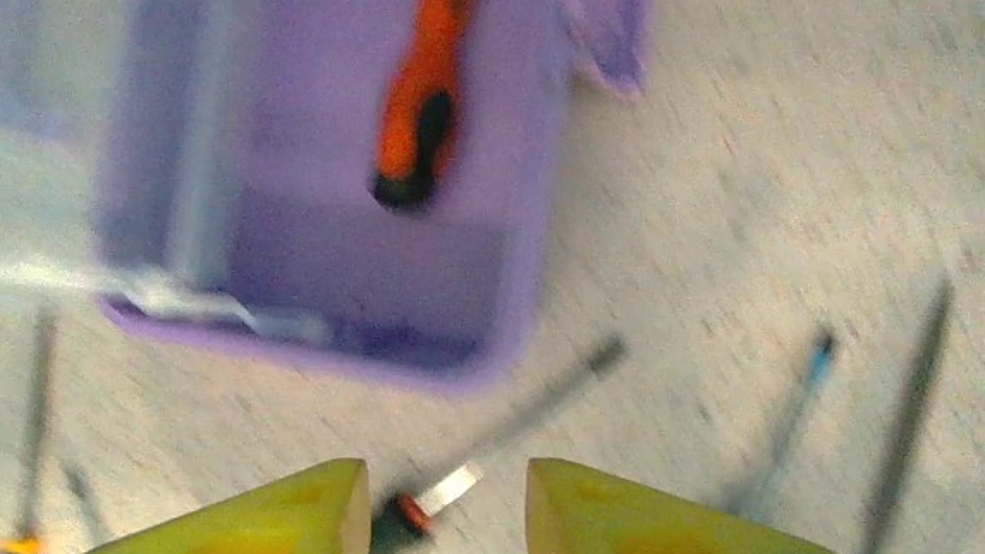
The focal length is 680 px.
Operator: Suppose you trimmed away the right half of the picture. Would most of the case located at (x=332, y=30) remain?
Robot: yes
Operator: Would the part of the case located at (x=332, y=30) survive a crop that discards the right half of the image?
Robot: yes
